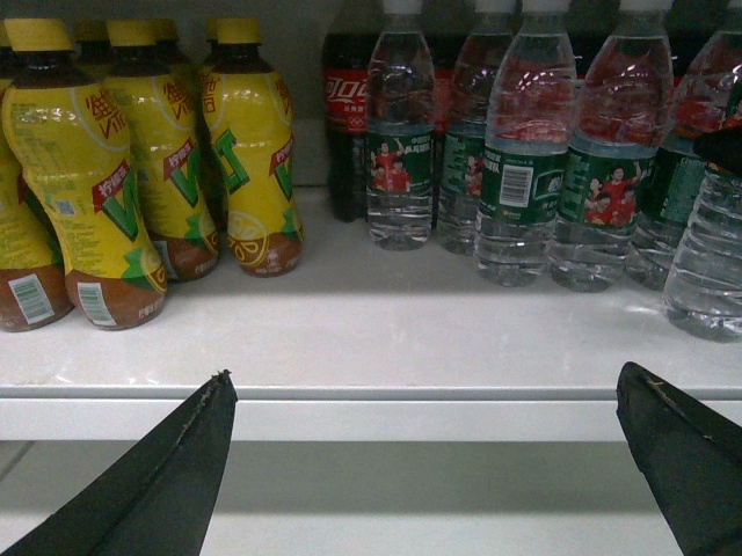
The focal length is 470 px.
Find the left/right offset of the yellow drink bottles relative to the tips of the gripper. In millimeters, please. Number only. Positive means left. 102
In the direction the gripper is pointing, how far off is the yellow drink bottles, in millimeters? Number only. 288
